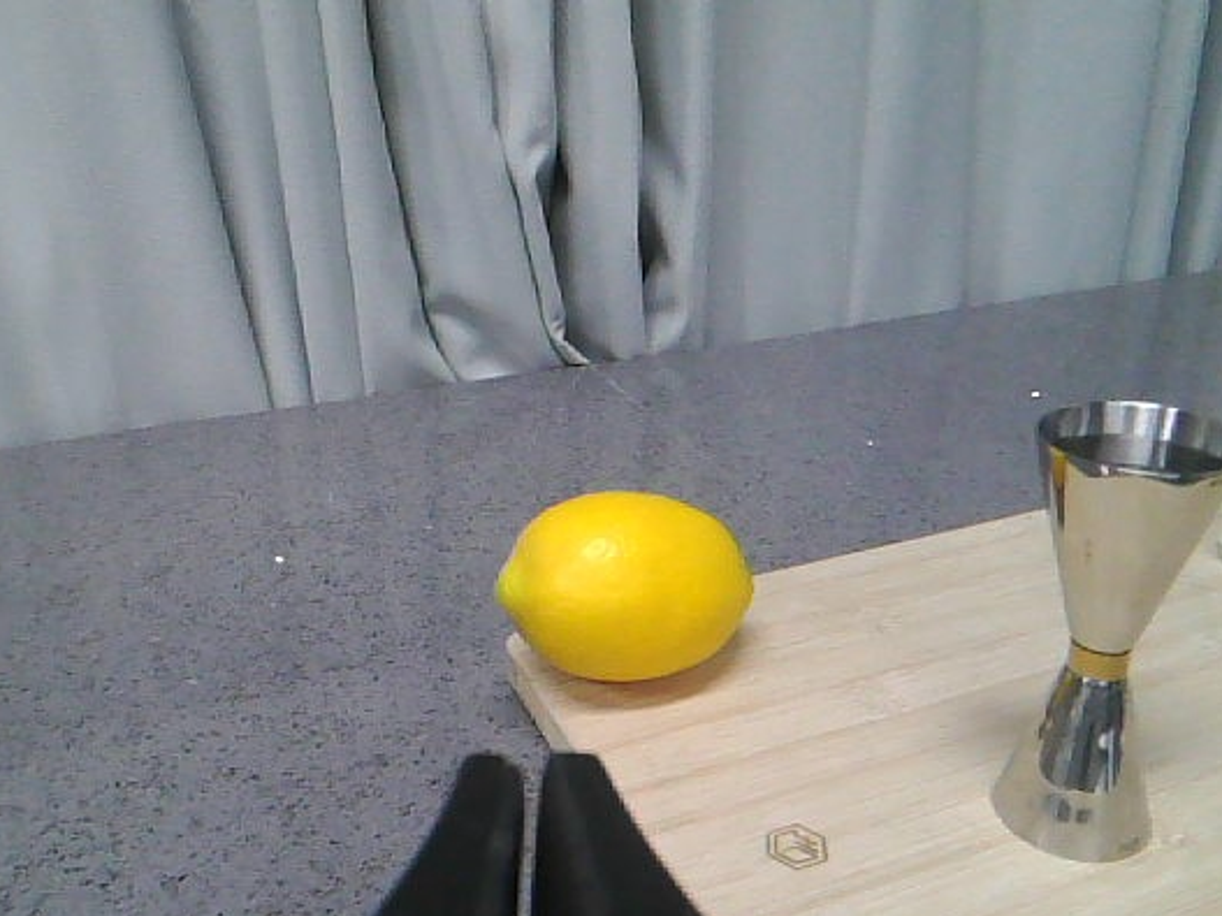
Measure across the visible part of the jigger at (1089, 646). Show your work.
Real size ~ 12.3 cm
Edges: (1036, 846), (1155, 403)
Size in pixels = sqrt((1155 - 1036)**2 + (846 - 403)**2) = 459 px
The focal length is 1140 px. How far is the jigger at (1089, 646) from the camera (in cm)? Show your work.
Depth = focal length * real size / size in pixels = 1140 * 12.3 / 459 = 30.5 cm
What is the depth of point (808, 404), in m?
0.67
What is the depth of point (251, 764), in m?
0.39
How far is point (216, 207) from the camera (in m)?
0.66
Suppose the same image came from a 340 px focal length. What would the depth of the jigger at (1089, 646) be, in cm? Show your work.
Depth = focal length * real size / size in pixels = 340 * 12.3 / 459 = 9.1 cm
